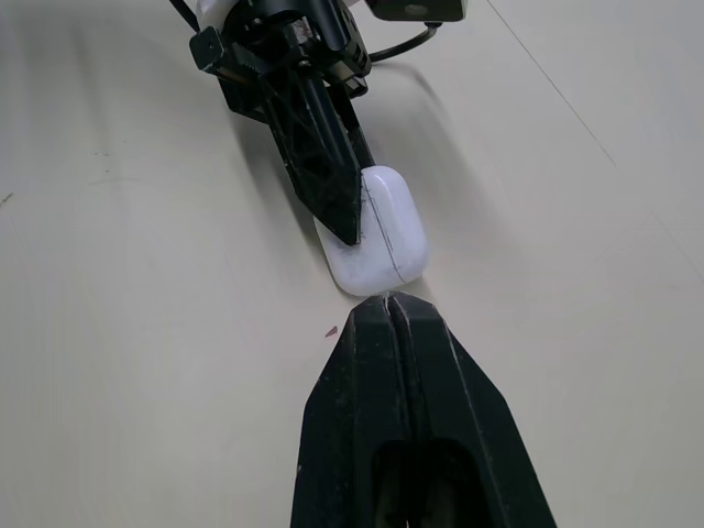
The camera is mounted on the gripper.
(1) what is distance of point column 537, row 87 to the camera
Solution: 30.7 centimeters
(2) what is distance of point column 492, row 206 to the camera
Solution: 24.6 centimeters
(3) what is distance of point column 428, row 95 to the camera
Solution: 27.7 centimeters
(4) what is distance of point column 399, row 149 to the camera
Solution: 24.9 centimeters
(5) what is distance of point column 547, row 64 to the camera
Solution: 32.3 centimeters
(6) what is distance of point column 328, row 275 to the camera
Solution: 19.8 centimeters
